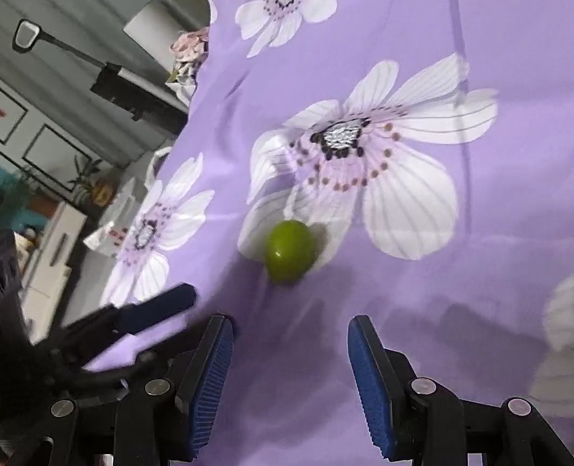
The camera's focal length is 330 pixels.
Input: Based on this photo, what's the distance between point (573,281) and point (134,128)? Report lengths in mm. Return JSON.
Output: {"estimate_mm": 2147}
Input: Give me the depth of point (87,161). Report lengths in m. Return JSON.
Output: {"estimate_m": 2.105}
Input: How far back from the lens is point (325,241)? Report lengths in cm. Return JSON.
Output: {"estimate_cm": 24.2}
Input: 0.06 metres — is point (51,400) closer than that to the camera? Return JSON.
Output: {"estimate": false}
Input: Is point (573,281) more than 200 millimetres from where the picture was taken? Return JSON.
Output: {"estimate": false}
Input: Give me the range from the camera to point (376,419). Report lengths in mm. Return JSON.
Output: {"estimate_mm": 73}
